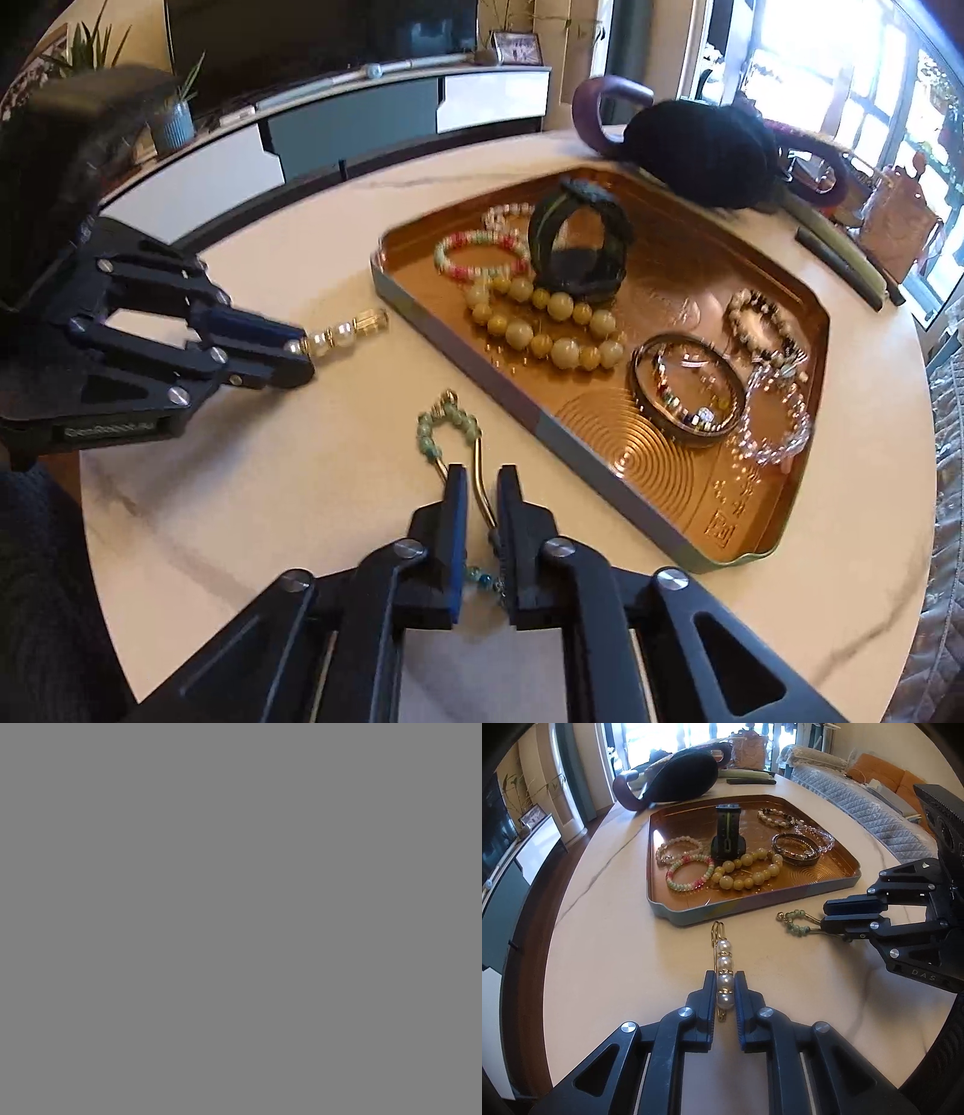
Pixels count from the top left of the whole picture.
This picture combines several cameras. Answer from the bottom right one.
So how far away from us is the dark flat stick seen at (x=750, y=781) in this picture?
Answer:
approximately 0.403 m
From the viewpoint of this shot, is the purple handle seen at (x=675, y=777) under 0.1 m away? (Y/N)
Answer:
N
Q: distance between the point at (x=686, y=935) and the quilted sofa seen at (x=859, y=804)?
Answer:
approximately 1.169 m
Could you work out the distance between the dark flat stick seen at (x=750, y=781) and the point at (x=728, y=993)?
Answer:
approximately 0.545 m
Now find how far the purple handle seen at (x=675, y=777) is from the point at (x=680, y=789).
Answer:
approximately 0.035 m
